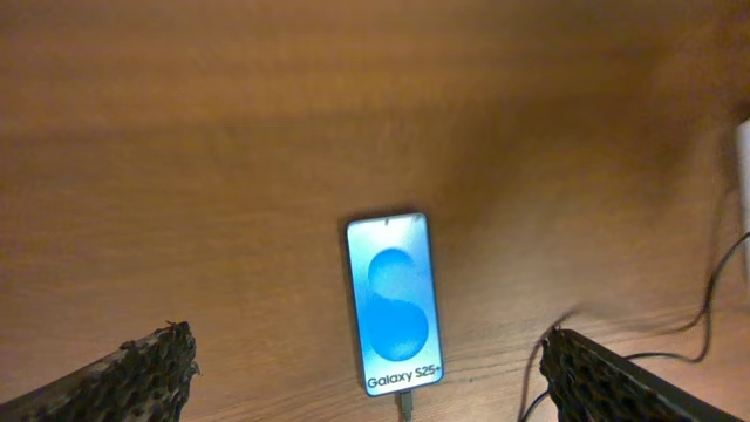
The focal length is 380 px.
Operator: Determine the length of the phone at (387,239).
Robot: 0.16 m.
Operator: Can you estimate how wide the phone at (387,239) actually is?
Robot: 0.07 m.
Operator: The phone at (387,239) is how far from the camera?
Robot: 0.34 m.
